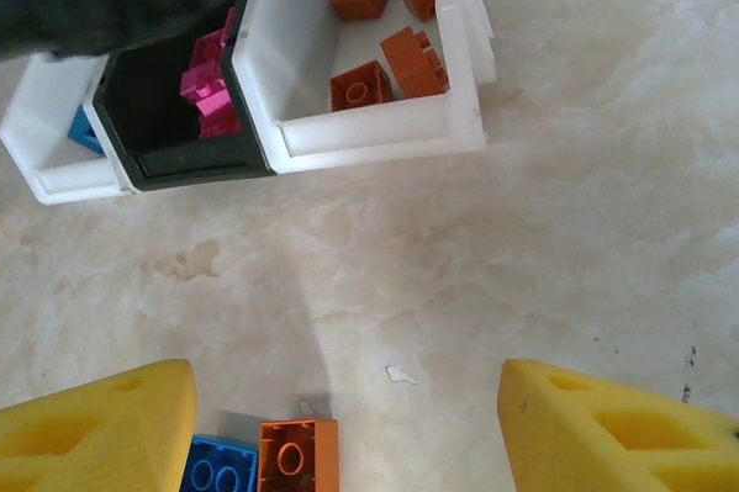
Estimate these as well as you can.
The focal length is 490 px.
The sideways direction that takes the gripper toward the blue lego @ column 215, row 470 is left.
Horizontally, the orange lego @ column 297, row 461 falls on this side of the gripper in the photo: left
